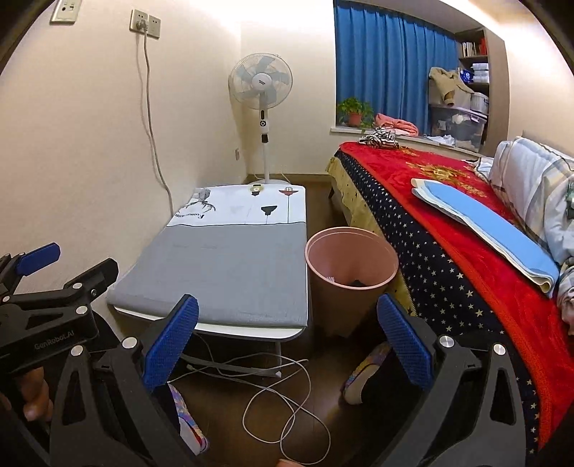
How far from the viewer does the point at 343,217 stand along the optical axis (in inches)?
56.83

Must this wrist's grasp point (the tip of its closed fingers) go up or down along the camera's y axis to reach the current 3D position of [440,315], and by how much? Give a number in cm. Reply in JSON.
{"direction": "down", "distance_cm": 11.3}

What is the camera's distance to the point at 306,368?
1.866ft

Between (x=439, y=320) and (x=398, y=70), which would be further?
(x=398, y=70)

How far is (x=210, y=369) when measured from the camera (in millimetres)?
550

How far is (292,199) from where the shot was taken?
2.648 ft

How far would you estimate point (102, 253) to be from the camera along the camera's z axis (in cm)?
38.8

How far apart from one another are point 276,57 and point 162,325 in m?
1.623

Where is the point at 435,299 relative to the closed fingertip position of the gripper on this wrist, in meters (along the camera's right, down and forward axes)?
(0.284, 0.085, 0.211)

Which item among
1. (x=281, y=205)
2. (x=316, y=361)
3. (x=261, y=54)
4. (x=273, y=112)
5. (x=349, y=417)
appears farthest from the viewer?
(x=273, y=112)

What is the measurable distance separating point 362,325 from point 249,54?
2.005 metres

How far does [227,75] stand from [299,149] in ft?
2.909

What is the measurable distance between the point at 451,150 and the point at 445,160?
0.964 m

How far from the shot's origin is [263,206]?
0.773m

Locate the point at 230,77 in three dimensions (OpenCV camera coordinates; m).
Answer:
(-0.389, -1.083, 1.190)

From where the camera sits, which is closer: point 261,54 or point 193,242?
point 193,242

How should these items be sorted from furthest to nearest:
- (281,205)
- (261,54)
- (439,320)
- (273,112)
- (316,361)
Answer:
1. (273,112)
2. (261,54)
3. (281,205)
4. (316,361)
5. (439,320)

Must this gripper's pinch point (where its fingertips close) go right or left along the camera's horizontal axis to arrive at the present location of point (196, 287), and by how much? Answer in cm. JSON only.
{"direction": "left", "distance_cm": 19.9}

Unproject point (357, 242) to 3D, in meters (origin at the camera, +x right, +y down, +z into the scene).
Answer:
(0.212, 0.021, 0.645)

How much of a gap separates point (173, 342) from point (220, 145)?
1330mm

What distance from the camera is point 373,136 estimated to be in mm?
1090

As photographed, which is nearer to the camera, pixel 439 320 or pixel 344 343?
pixel 439 320

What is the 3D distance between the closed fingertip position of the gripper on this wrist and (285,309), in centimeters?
28.2

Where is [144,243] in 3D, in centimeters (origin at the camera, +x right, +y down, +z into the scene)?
(-43.0, 2.2, 56.8)

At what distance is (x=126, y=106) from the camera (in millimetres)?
401

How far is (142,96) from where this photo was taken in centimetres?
45.5

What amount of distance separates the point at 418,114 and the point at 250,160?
6.781ft
